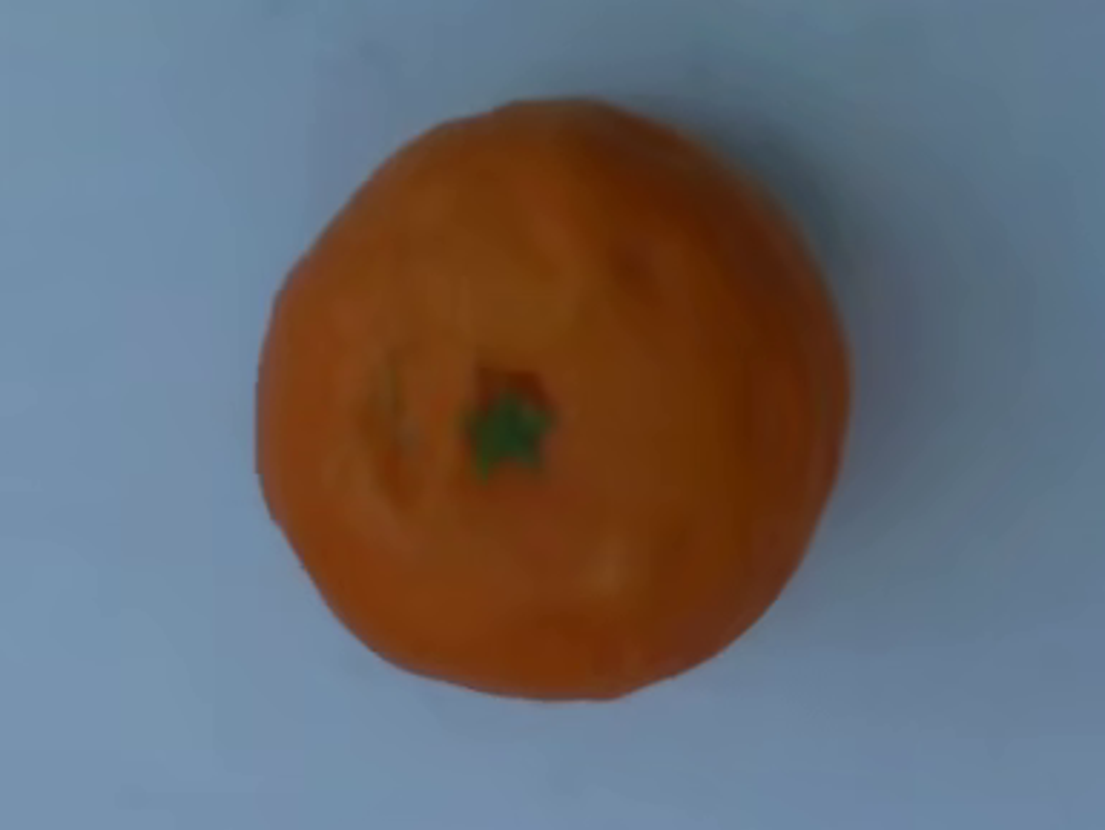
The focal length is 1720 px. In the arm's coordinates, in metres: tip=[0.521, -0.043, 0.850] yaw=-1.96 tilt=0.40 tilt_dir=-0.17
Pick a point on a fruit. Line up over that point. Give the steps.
Fruit: at (555, 389)
Spot straight below the gripper: (582, 454)
Gap right in the image ≈ -0.003 m
Gap up in the image ≈ 0.007 m
Image right, in the arm's axes = (cos(yaw), sin(yaw)) = (cos(-1.96), sin(-1.96)) = (-0.379, -0.925)
Image up, in the arm's axes = (-sin(yaw), cos(yaw)) = (0.925, -0.379)
Move = gap right * image right + gap up * image up = -0.003 * (-0.379, -0.925) + 0.007 * (0.925, -0.379) = (0.008, 0.000) m
Goal = tip + move = (0.521, -0.043) + (0.008, 0.000) = (0.529, -0.043) m
Length of the move = sqrt(0.008^2 + 0.000^2) = 0.008 m
Lined up before moving (within 0.02 m)? 0.008 < 0.02, so yes
